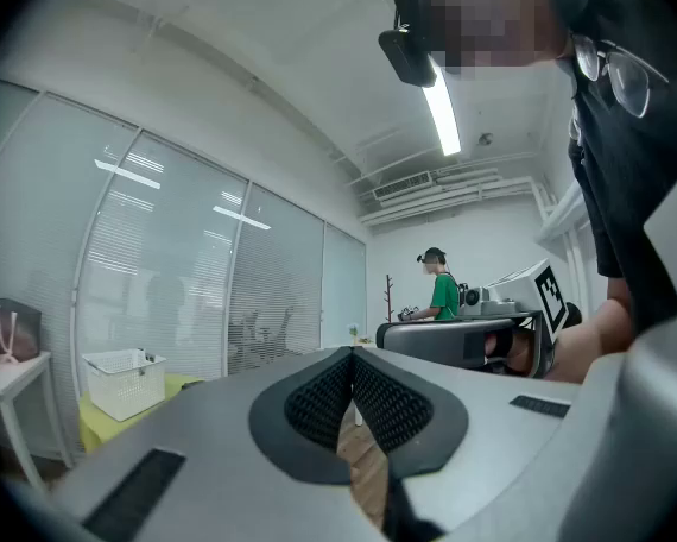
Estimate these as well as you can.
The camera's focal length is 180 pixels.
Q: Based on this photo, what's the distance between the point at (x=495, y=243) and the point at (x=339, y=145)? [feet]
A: 8.8 ft
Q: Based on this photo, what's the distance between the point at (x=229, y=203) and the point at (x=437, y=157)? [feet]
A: 9.2 ft
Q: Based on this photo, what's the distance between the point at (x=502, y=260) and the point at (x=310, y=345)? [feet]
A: 9.2 ft
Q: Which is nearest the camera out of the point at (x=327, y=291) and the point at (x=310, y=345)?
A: the point at (x=310, y=345)
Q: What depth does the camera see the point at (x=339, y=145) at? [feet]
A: 6.9 ft
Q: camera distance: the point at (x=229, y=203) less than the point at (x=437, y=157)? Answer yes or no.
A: yes
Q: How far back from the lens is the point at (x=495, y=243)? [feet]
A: 6.8 ft
